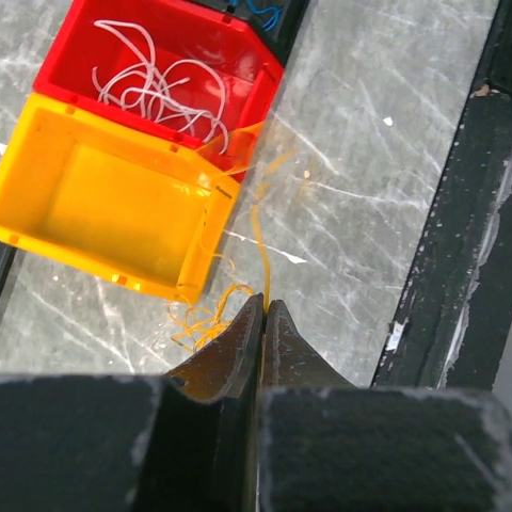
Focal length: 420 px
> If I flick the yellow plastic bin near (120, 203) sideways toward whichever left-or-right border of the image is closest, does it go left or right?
left
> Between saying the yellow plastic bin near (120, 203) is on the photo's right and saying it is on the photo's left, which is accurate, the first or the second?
the second
